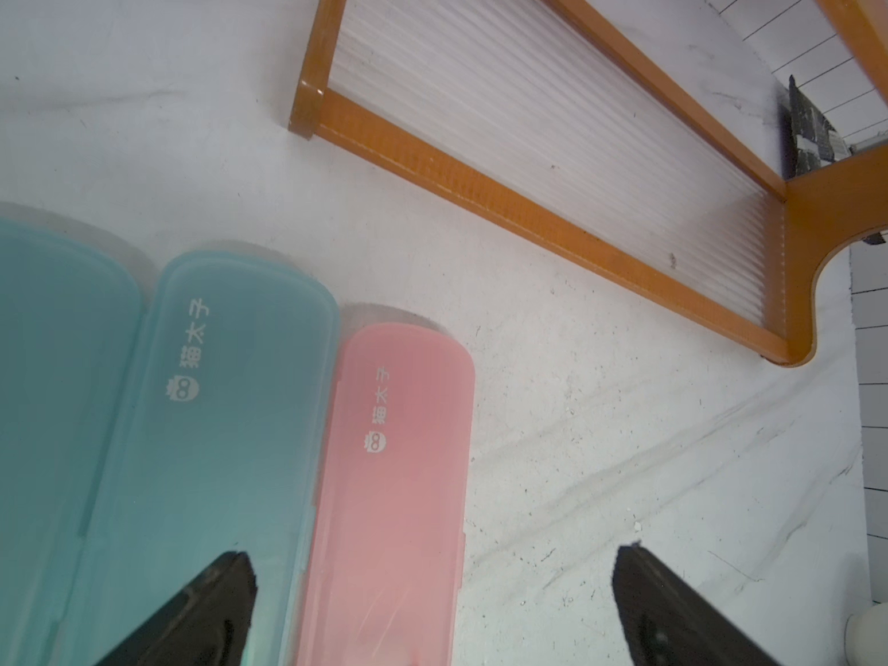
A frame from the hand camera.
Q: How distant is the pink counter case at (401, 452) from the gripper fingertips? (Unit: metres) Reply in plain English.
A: It measures 0.09 m.
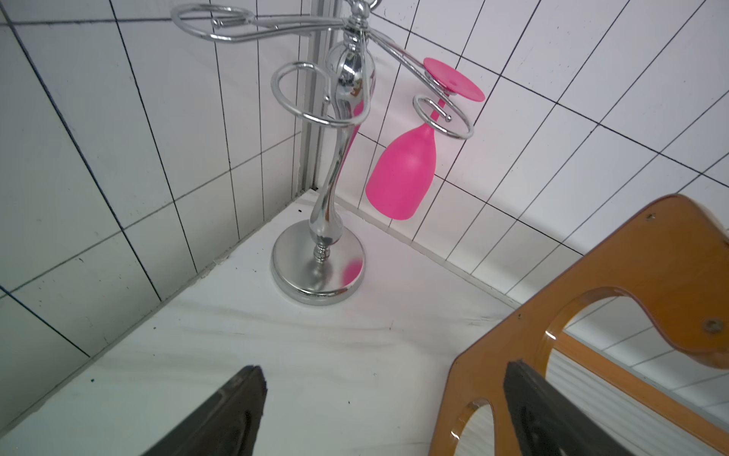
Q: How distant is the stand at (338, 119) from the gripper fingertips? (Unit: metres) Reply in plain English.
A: It measures 0.23 m.
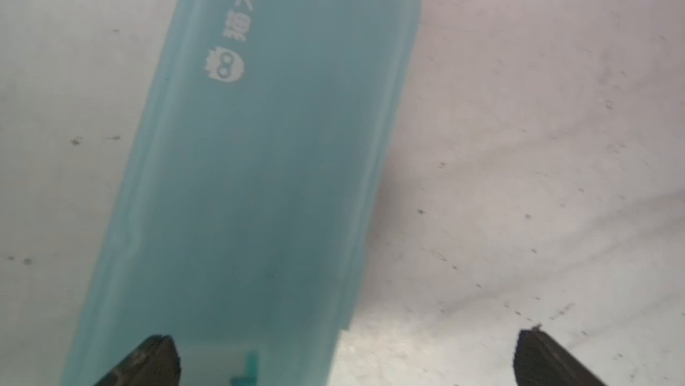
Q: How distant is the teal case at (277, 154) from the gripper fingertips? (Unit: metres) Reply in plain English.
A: It measures 0.06 m.
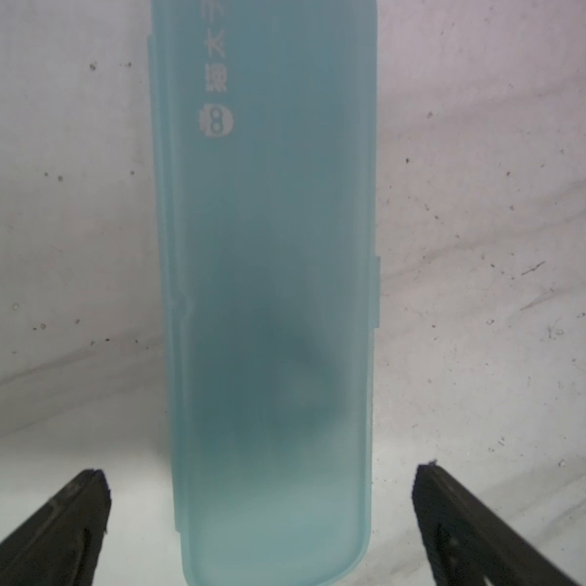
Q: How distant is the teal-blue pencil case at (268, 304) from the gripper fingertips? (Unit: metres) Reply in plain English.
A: It measures 0.06 m.
